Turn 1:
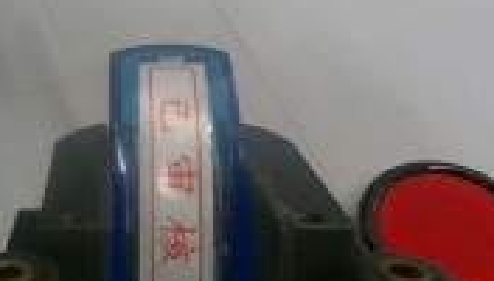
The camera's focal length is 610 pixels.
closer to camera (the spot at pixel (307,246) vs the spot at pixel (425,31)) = The spot at pixel (307,246)
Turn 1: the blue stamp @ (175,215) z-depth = 86 mm
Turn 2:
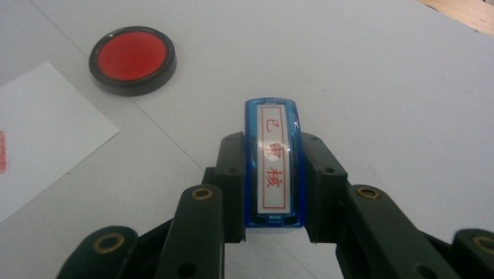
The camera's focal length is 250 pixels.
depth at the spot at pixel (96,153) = 180 mm
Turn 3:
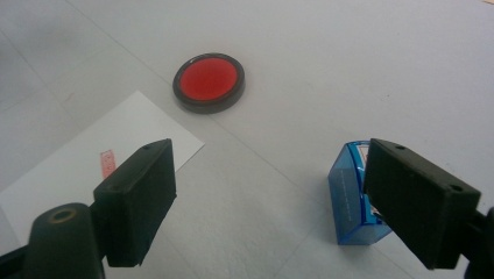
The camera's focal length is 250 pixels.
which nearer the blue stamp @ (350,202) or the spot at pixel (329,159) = The blue stamp @ (350,202)
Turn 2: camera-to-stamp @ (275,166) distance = 85 mm
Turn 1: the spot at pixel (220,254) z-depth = 87 mm
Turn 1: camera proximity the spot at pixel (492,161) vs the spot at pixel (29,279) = The spot at pixel (29,279)
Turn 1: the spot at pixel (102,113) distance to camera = 303 mm
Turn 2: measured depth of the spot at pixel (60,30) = 235 mm
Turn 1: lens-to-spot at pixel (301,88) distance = 323 mm
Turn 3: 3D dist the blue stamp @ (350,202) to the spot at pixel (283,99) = 119 mm
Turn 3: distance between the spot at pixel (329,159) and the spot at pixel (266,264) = 89 mm
